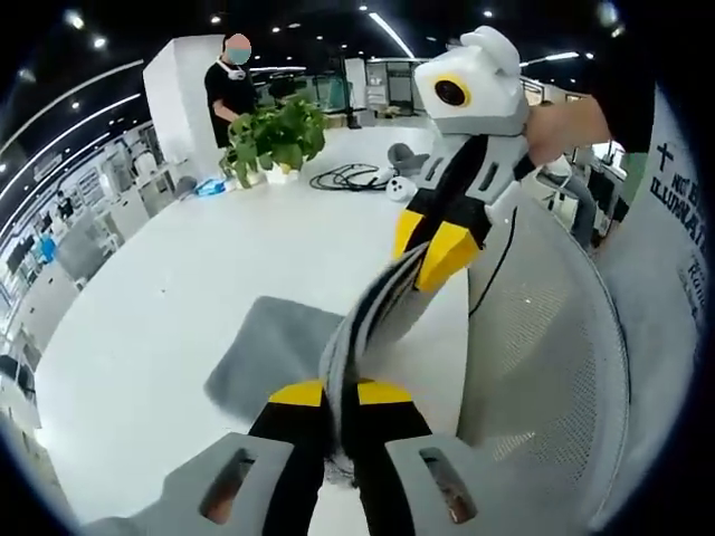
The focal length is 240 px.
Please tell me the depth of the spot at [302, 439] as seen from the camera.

60 mm

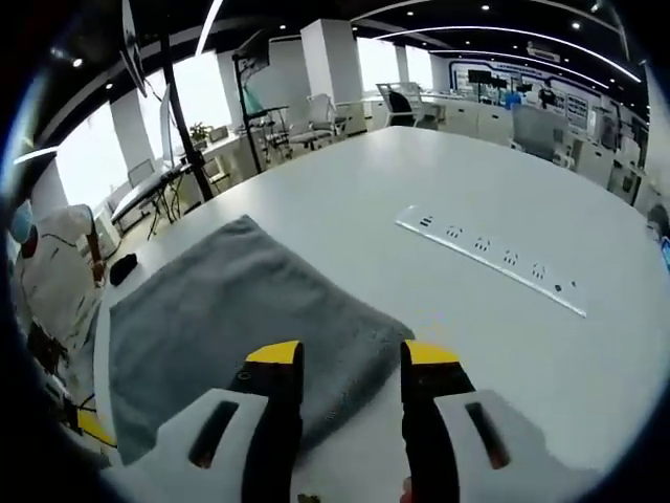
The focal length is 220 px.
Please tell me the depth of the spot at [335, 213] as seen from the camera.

341 mm

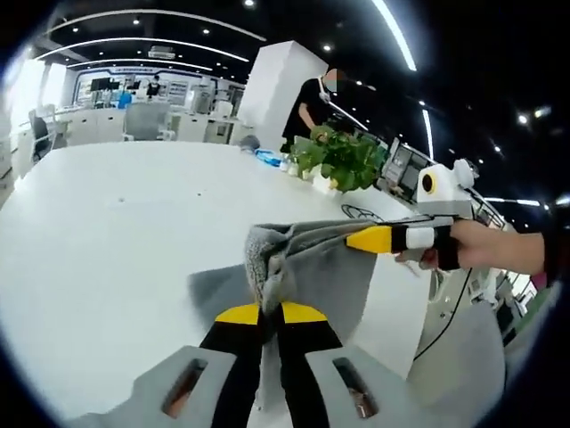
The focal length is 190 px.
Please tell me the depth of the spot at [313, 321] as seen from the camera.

80 mm

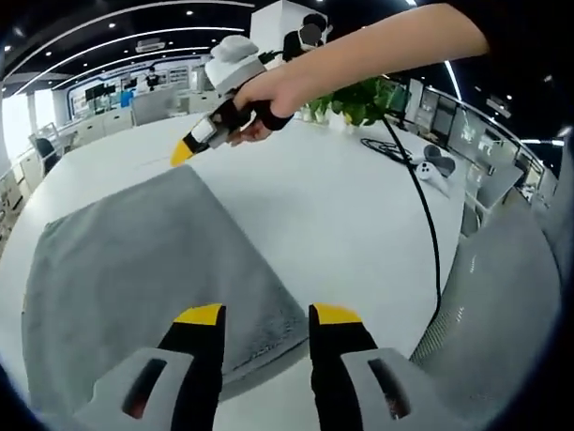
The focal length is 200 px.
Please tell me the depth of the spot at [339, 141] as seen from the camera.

634 mm

